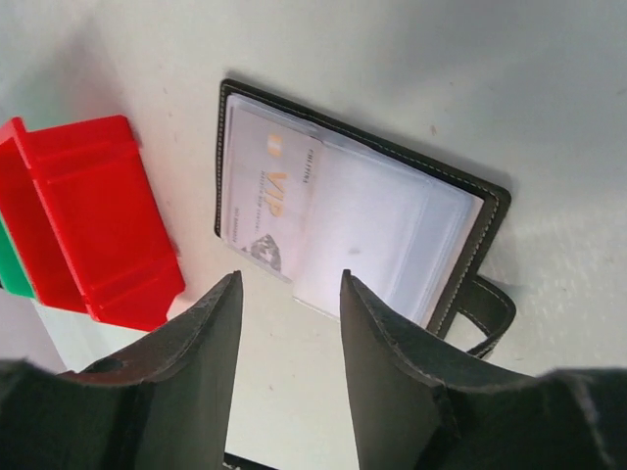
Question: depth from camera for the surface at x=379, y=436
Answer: 8.3 centimetres

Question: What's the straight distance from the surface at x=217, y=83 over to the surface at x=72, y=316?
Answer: 51.7 centimetres

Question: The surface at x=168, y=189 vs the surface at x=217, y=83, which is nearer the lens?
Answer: The surface at x=217, y=83

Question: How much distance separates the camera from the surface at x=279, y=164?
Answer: 21.6 centimetres

